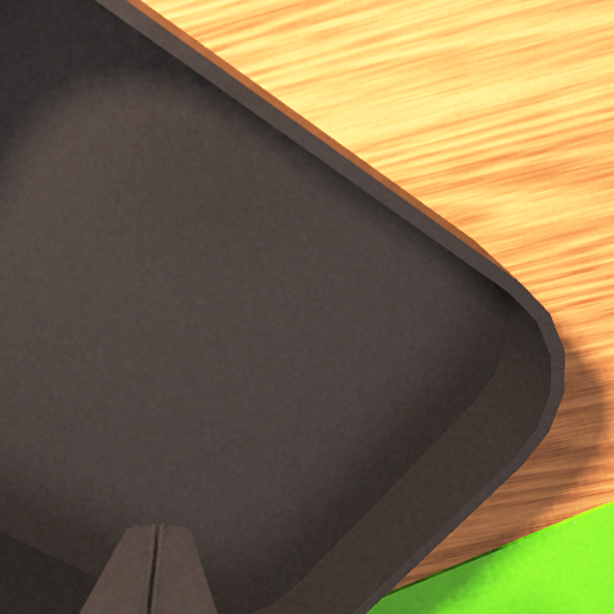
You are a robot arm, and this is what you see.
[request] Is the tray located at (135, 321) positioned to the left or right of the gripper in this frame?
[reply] left
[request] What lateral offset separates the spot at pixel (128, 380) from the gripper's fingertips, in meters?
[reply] left: 0.022m
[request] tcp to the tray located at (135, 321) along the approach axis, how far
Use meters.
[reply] 0.114m
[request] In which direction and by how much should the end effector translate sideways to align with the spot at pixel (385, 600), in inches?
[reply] right: 3.4in
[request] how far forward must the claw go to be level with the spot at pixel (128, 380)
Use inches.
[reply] 4.5in
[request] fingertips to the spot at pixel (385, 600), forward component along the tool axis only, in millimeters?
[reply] 117mm
